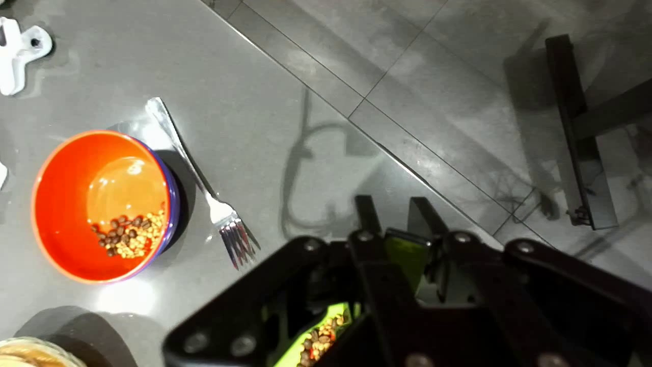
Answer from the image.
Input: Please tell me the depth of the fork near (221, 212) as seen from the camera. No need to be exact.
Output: About 37 cm.
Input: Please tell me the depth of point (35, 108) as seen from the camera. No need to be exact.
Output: About 42 cm.
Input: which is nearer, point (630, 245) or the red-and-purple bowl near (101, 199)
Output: The red-and-purple bowl near (101, 199).
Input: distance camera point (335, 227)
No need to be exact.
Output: About 35 cm.
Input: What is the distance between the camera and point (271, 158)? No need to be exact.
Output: About 37 cm.
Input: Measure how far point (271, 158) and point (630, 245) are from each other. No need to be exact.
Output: About 124 cm.
